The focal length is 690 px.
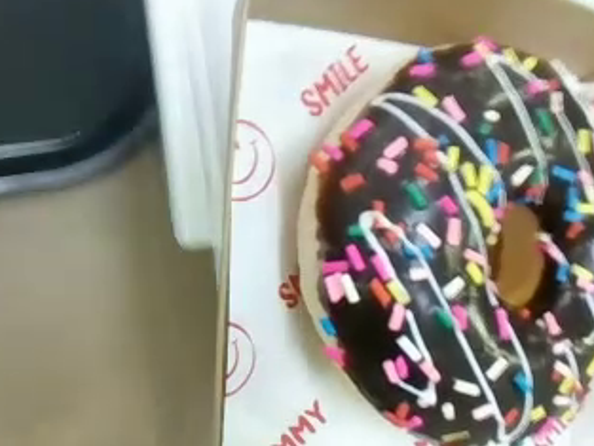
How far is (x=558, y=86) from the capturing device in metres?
0.15

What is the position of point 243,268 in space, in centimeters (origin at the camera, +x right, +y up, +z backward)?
(-1.2, -1.0, -15.4)

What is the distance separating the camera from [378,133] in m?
0.14

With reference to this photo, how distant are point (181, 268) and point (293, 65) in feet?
0.42

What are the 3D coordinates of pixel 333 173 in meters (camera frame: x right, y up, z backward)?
(0.007, 0.010, -0.137)

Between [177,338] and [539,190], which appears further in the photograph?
[177,338]

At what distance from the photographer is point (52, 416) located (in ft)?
0.80

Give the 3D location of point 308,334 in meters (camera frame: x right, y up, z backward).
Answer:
(0.003, -0.026, -0.158)

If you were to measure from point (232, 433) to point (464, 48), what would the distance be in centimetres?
10.1

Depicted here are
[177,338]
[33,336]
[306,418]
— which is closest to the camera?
[306,418]

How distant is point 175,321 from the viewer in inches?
10.34

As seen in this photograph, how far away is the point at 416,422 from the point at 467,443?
0.59 inches

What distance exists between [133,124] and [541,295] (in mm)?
166

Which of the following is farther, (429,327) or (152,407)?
(152,407)

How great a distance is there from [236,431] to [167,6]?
16.1cm

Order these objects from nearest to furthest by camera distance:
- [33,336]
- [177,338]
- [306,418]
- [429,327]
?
1. [429,327]
2. [306,418]
3. [33,336]
4. [177,338]

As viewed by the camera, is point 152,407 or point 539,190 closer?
point 539,190

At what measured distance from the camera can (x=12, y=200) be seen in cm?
23.7

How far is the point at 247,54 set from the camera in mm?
153

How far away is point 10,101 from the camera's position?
236 mm

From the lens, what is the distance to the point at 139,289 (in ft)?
0.84

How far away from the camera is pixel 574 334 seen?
149 mm
